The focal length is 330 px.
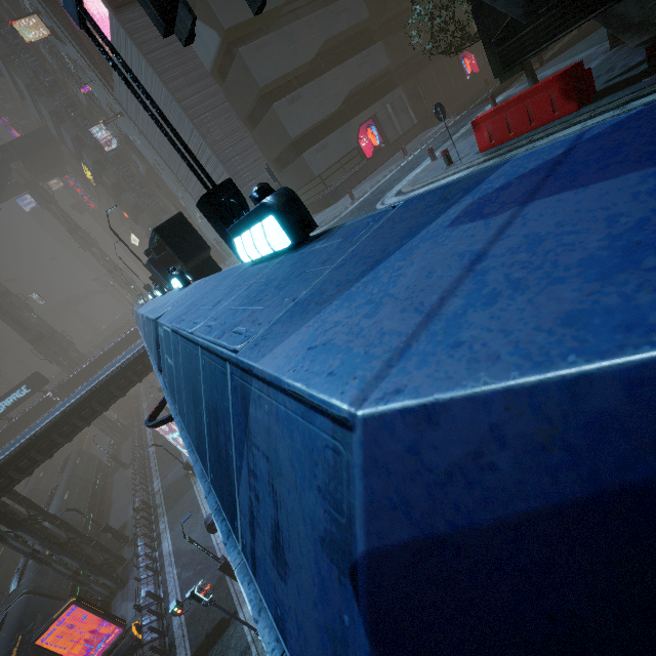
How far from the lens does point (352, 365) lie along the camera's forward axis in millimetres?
741

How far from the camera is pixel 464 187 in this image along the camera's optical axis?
1.30m

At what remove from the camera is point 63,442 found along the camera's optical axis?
20562mm

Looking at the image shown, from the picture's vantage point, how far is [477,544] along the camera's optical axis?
0.51 metres

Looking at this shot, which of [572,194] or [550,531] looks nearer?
[550,531]

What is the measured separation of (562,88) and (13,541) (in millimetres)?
32968

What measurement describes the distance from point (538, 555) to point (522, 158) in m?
1.23

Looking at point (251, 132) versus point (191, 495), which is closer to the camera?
point (251, 132)

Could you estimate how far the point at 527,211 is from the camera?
83 centimetres

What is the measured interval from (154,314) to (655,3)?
13.5 metres

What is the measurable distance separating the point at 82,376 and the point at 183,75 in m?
41.7

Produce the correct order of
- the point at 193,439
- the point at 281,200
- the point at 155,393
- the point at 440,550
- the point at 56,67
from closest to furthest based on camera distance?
the point at 440,550 → the point at 281,200 → the point at 193,439 → the point at 56,67 → the point at 155,393

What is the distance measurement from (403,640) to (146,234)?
186 ft

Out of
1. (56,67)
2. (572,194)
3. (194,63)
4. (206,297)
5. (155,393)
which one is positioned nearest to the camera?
(572,194)

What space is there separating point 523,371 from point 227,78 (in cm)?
2566

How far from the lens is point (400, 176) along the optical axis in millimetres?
15172

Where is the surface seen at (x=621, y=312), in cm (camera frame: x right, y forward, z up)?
(40, 45, 2)

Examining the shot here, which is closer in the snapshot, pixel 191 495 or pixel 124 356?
pixel 124 356

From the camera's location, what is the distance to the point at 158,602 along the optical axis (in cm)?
1980

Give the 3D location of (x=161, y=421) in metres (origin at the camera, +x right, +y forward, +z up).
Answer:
(-5.29, 10.42, -2.98)

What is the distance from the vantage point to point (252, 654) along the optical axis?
47.8 ft

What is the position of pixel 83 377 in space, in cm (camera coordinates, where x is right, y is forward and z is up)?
(-3366, 4516, -684)

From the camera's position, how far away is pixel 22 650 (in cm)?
1784
